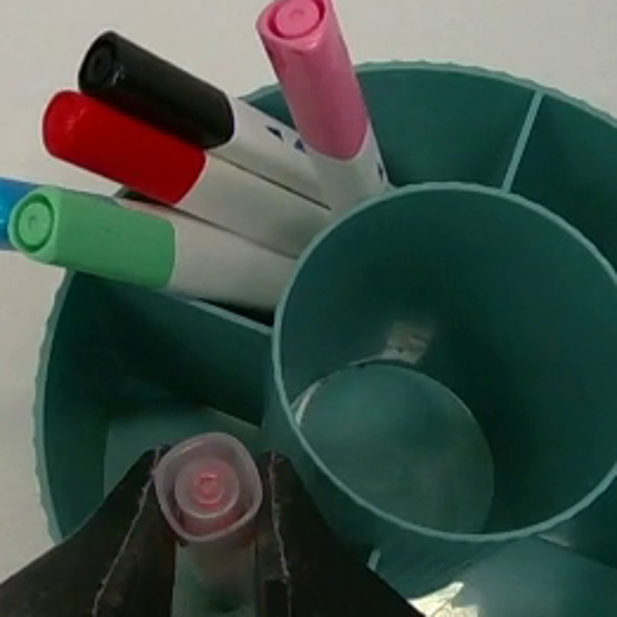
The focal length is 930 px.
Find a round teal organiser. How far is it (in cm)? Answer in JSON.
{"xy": [535, 213], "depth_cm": 15.9}
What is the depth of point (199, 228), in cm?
17.7
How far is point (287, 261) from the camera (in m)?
0.198
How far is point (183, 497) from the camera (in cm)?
13.0
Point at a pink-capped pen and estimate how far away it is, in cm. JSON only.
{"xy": [299, 24], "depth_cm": 13.9}
